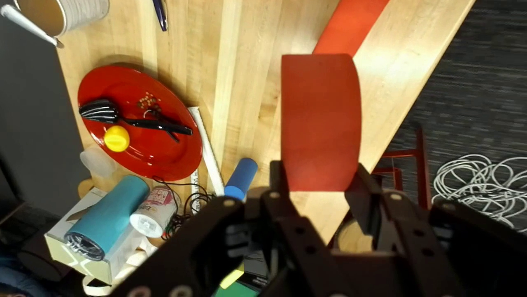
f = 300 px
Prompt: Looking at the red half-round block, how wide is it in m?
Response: 0.039

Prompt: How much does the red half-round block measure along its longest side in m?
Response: 0.074

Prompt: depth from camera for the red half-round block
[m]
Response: 0.149

